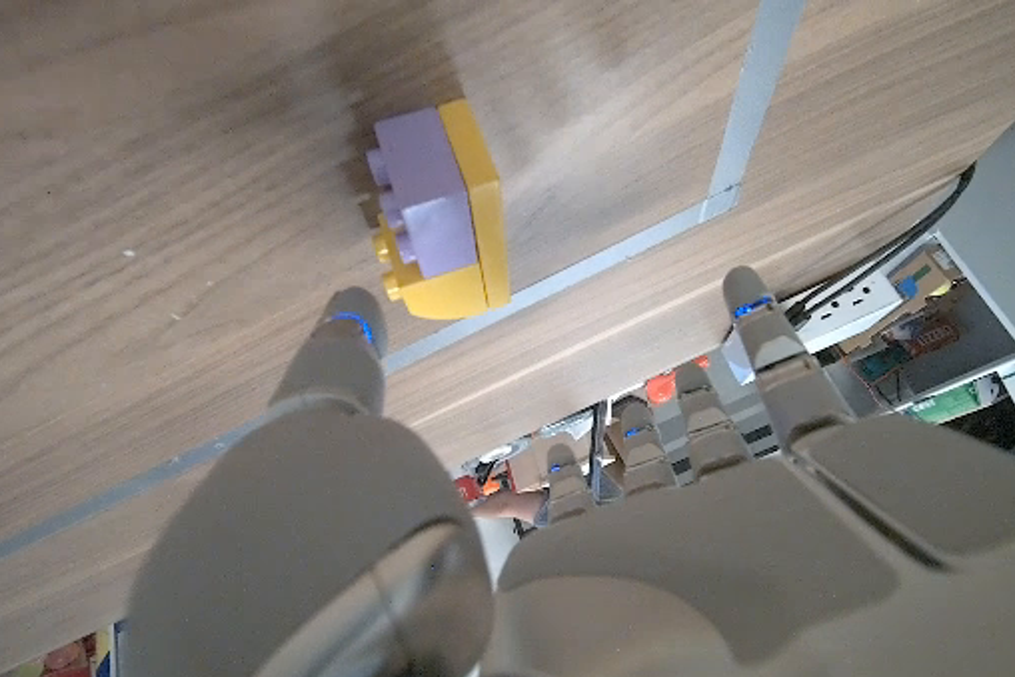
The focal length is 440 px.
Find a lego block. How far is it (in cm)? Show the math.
Pixel: (414, 166)
Edges: (383, 207), (462, 181)
Apparent size = √((462 - 383)² + (207 - 181)²) = 83 px
Actual size ≈ 2.4 cm
Depth = focal length · actual size / apparent size = 440 · 2.4 / 83 = 12.7 cm
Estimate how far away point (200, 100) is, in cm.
10.9
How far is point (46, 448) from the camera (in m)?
0.202
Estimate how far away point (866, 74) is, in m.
0.192
